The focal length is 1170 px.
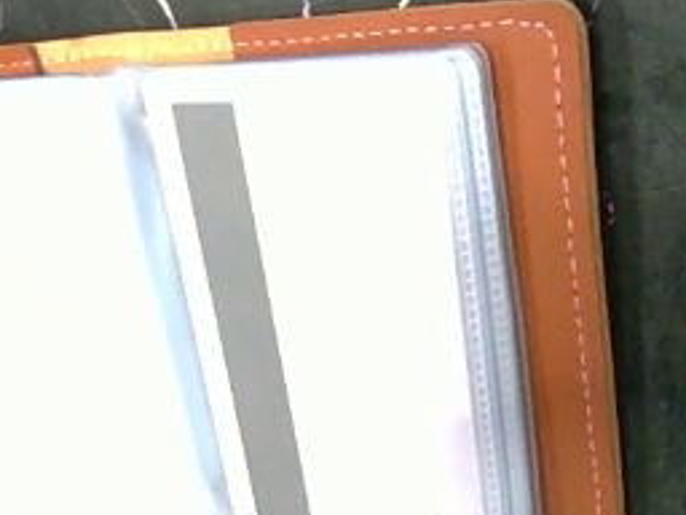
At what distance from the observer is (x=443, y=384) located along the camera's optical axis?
17.9 centimetres

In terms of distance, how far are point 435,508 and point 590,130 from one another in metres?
0.068

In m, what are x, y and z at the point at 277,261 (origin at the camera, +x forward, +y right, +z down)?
(0.188, -0.010, 0.001)

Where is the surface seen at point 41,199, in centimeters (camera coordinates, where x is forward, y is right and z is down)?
(21.3, -5.3, -1.0)

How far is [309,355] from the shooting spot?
19.1 cm

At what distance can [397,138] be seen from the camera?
0.554 feet

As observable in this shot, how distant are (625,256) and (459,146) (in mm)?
29

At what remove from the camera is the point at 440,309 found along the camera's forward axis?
0.572 feet

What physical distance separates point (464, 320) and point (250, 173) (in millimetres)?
41

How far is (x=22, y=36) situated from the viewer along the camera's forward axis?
0.219 m

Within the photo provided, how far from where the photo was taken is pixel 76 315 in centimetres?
21.8

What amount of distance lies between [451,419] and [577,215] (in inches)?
1.56

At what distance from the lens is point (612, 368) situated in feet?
0.556

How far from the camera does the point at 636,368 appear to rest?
0.564 feet

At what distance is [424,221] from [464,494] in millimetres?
45

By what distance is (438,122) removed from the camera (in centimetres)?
16.5

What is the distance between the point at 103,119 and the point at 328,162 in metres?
0.045

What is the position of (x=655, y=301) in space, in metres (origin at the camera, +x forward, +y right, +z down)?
(0.166, 0.045, 0.007)
